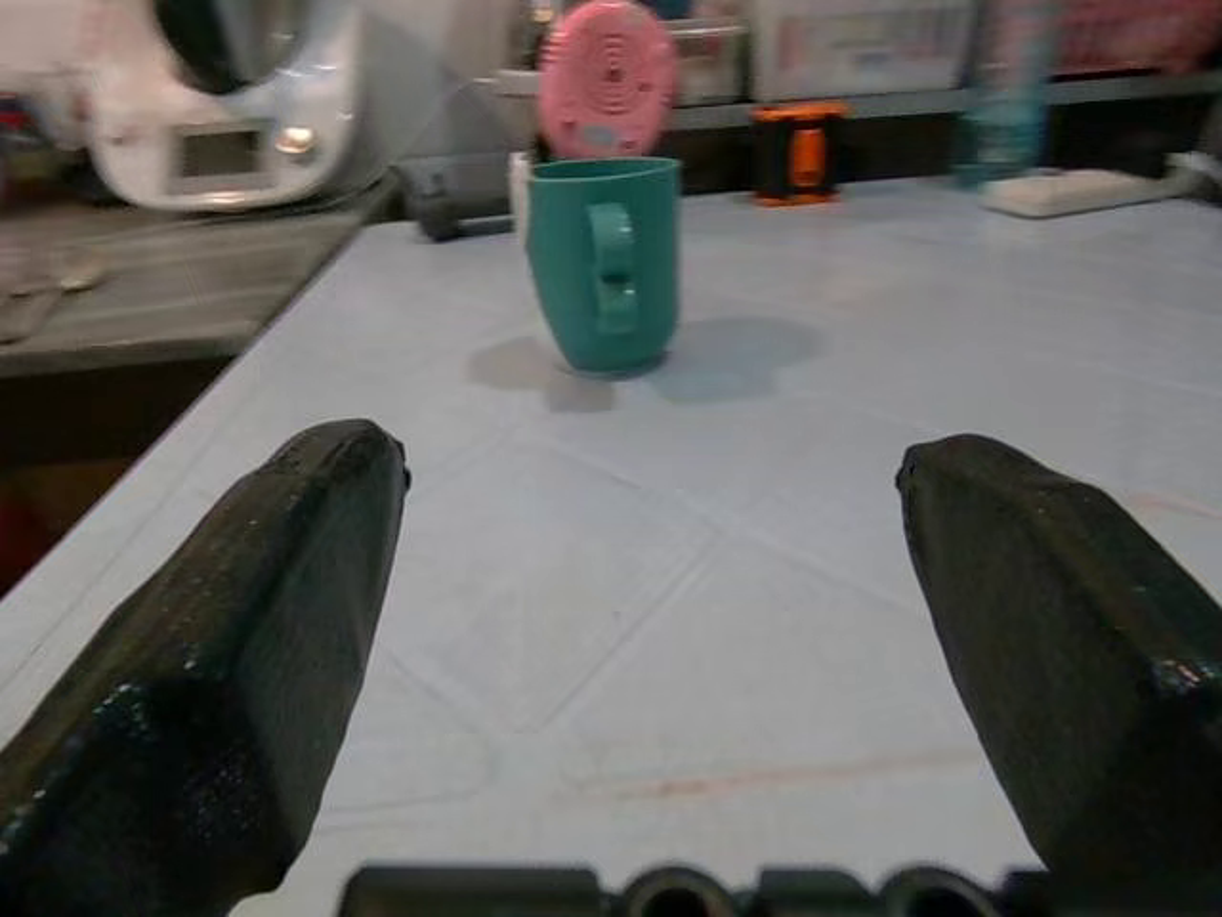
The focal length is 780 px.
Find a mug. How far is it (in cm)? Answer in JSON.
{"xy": [604, 214], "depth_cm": 33.3}
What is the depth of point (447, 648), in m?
0.22
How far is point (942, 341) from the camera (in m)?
0.41
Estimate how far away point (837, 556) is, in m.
0.25
